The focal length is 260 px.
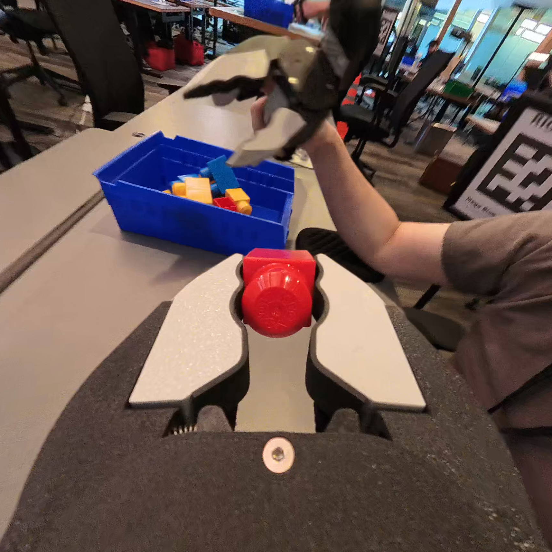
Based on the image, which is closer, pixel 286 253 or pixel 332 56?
pixel 286 253

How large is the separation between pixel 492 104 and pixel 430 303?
483.7 centimetres

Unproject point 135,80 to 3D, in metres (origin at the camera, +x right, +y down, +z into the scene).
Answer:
(-0.675, -0.943, 1.253)

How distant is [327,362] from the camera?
2.85 inches

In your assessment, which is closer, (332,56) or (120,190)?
(332,56)

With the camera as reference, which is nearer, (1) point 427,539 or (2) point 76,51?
(1) point 427,539

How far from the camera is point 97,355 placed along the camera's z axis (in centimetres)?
30.3

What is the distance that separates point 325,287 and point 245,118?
47.33 inches

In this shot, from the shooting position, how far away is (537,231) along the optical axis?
32.0 centimetres

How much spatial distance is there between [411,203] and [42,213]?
275.8 cm

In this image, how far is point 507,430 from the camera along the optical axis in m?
0.306

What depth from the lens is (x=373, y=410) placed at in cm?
6.2

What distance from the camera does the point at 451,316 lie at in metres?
1.582

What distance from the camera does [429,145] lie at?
367.3cm

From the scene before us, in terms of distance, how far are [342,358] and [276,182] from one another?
1.733ft

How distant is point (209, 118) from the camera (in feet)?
3.288

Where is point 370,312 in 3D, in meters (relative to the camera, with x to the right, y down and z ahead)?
(0.033, 0.012, 0.090)
